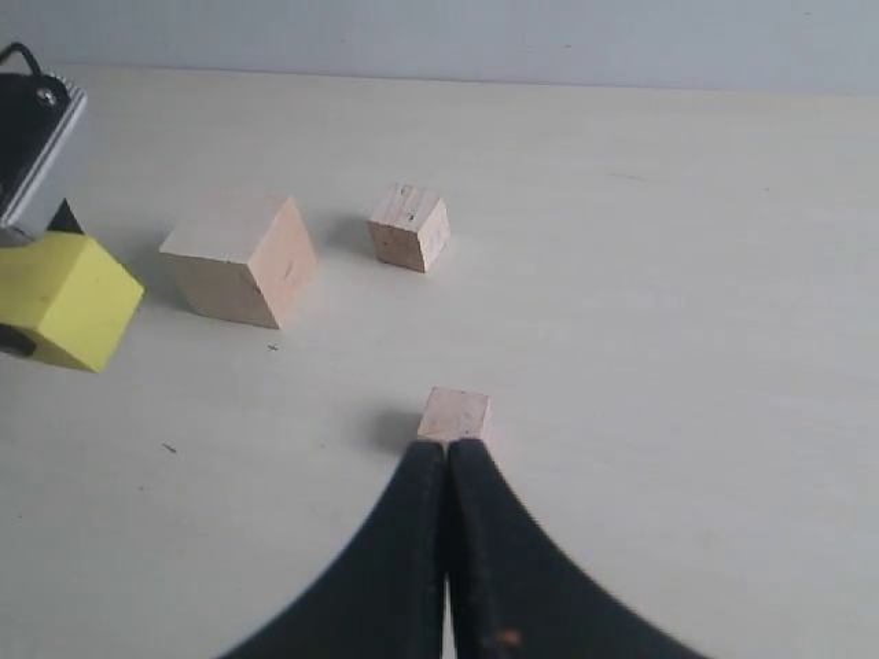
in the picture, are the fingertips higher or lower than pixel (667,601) higher
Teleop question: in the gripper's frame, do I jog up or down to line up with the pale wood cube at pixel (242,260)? down
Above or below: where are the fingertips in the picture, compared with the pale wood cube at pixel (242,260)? below
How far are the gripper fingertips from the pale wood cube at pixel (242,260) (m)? 0.410
